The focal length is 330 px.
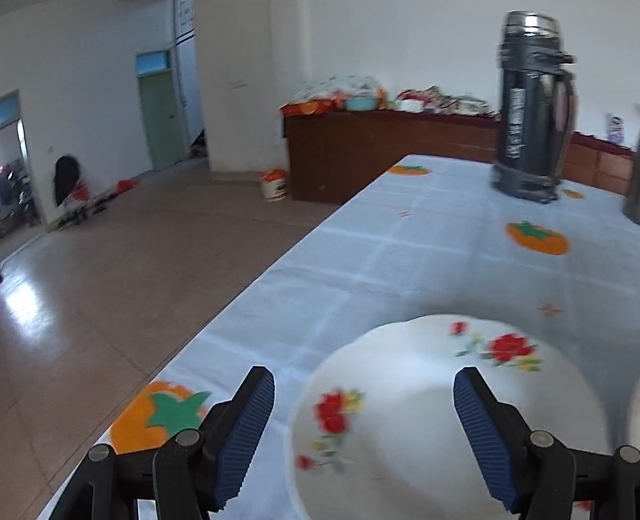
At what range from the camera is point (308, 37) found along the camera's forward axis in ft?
8.39

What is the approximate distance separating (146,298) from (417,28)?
2751 millimetres

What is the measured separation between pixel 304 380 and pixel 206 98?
160.19 inches

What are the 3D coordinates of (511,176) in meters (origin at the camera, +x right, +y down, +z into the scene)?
(0.316, -0.148, 0.475)

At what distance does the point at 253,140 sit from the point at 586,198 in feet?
11.04

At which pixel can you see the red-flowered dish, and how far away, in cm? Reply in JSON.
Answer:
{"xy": [439, 425], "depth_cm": 16.7}

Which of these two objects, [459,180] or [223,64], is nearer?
[459,180]

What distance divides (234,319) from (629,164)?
239.1cm

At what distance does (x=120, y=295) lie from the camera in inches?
75.45

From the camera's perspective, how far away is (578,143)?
1524 millimetres

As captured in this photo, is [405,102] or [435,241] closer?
[435,241]

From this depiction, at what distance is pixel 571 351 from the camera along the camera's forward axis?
195mm

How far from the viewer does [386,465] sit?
0.15 metres

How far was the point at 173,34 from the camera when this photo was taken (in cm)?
453.8

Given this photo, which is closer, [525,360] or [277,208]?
[525,360]

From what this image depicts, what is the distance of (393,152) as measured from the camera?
2260 mm

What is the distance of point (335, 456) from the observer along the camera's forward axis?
0.15 metres

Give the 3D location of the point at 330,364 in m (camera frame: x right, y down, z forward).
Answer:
(0.006, 0.062, 0.191)
